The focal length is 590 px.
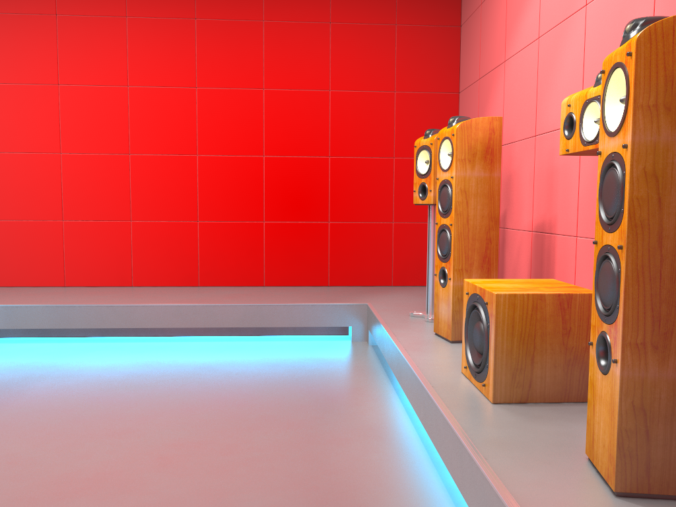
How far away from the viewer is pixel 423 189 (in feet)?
10.7

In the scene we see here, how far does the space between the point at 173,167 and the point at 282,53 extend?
119 centimetres

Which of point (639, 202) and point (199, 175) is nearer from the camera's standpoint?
point (639, 202)

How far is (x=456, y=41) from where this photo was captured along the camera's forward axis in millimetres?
4475

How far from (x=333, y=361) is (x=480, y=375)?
1428mm

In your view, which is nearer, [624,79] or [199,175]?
[624,79]

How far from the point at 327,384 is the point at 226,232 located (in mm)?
1951

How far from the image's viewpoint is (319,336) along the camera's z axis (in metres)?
3.95

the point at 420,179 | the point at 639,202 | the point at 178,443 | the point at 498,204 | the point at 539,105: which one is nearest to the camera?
the point at 639,202

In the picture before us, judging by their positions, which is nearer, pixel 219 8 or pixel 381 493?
pixel 381 493

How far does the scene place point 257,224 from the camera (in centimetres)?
449

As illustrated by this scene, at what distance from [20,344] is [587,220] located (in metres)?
3.34

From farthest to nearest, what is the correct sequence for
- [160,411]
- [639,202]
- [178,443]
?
[160,411] > [178,443] > [639,202]

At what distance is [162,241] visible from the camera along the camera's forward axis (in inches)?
175

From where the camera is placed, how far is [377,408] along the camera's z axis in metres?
2.56

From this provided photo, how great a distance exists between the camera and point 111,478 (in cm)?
189

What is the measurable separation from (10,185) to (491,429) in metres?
4.04

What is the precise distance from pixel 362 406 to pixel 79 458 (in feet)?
3.77

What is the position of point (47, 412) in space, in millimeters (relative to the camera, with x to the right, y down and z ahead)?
(-1226, 674, 2474)

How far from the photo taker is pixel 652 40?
3.94 ft

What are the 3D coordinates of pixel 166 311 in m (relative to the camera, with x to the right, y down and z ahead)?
(-1.08, 0.37, 3.70)

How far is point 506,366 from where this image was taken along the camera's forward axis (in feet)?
6.15

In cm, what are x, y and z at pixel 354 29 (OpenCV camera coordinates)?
(12, -169, 442)
